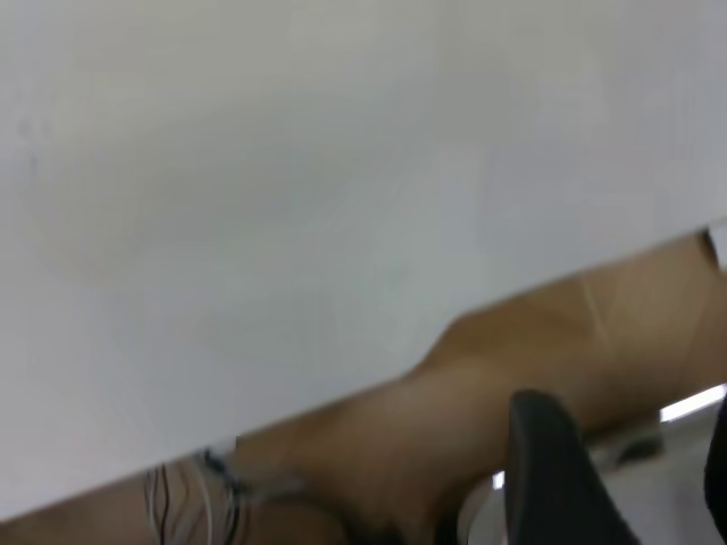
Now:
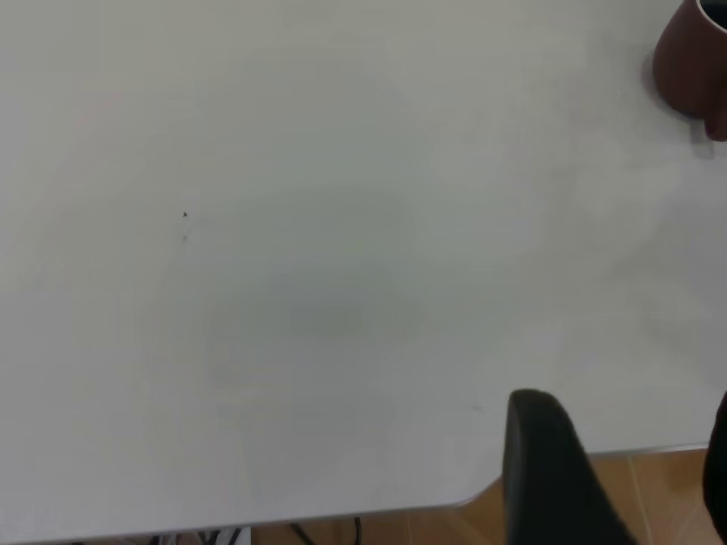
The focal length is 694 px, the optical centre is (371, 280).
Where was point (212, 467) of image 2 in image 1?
[143, 402]
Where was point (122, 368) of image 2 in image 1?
[10, 324]
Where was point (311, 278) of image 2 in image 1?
[190, 173]
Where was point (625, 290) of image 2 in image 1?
[531, 105]
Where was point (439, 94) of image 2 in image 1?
out of view
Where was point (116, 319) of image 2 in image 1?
out of view
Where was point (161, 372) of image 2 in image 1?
[55, 318]
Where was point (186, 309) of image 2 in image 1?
[60, 241]
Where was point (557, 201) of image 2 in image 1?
[442, 16]
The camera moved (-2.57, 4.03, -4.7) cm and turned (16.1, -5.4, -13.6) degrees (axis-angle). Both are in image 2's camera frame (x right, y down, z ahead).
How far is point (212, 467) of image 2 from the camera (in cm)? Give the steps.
In image 1: (143, 402)
Lens distortion: small
Corrected for the turn = (143, 402) rotated by (-16.1, 5.4, 13.6) degrees = (151, 555)
Disparity in y = 555 - 467 = 88 px
Pixels from centre = 555 - 280 = 275 px
Depth = (focal length * move down - pixels from centre * move ahead) / disparity = (694 * 4.03 - 275 * (-4.7)) / 88 = (2796.82 - (-1292.5)) / 88 = 4089.32 / 88 = 46.5 cm
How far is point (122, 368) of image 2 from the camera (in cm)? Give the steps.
In image 1: (10, 324)
Lens distortion: small
Corrected for the turn = (10, 324) rotated by (-16.1, 5.4, 13.6) degrees = (53, 439)
Disparity in y = 439 - 368 = 71 px
Pixels from centre = 439 - 280 = 159 px
Depth = (focal length * move down - pixels from centre * move ahead) / disparity = (694 * 4.03 - 159 * (-4.7)) / 71 = (2796.82 - (-747.3)) / 71 = 3544.12 / 71 = 49.9 cm
